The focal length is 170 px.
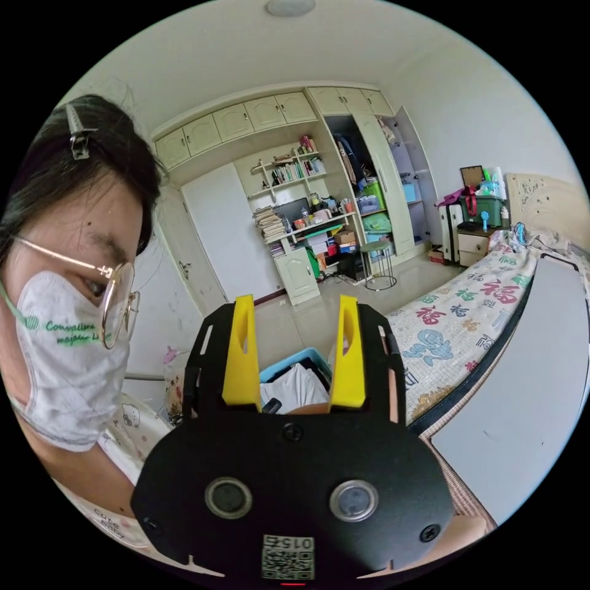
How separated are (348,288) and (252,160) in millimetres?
3569

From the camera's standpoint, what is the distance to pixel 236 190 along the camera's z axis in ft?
10.825

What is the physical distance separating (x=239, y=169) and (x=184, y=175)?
1.236m

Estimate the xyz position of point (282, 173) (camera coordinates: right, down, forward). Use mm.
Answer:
(-212, -2744, 3174)

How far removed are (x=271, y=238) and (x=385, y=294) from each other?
2256 mm

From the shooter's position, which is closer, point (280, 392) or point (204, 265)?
point (280, 392)

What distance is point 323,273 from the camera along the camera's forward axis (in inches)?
160.45

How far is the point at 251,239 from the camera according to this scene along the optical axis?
371.6 cm

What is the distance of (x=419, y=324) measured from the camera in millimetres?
818

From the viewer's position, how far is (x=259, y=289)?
13.613 feet

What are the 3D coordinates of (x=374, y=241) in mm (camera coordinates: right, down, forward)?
(1728, -1249, 3309)

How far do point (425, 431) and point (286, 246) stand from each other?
3219 mm

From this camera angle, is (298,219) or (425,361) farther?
(298,219)

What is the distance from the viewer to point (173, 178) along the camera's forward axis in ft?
8.463

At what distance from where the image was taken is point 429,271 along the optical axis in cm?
279.1

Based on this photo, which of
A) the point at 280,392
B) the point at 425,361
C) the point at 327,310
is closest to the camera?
the point at 425,361

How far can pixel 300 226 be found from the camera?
317.7 cm

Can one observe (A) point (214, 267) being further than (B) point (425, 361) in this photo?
Yes

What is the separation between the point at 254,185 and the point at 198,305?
284.1cm

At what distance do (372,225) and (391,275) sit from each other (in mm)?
1111

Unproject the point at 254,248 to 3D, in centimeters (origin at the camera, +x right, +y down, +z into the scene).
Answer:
(-84.9, -118.1, 379.4)

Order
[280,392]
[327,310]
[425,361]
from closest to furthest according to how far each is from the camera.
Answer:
[425,361], [280,392], [327,310]

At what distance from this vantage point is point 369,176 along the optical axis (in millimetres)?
2940
